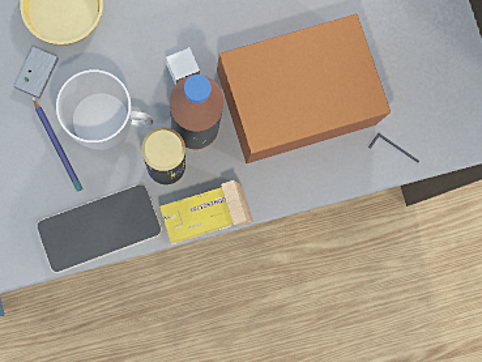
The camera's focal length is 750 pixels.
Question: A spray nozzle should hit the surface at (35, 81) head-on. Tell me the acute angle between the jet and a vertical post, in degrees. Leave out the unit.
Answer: 2

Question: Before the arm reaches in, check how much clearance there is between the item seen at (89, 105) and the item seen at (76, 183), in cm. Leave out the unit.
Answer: 2.3

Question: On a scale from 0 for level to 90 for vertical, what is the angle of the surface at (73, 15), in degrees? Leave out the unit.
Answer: 0

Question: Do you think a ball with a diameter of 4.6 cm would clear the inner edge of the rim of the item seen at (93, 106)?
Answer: yes

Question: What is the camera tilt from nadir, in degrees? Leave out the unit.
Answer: 9

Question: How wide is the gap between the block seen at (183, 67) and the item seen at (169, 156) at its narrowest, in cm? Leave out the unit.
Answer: 8.6

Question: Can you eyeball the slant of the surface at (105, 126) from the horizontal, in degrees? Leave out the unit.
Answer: 0

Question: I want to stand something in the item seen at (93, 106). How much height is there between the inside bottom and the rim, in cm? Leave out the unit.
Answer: 8.3

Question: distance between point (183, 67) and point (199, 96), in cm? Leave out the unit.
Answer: 19.1

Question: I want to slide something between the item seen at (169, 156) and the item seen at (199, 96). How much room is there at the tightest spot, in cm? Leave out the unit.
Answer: 1.0

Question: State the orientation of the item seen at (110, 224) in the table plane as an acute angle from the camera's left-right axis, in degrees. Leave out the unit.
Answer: 21

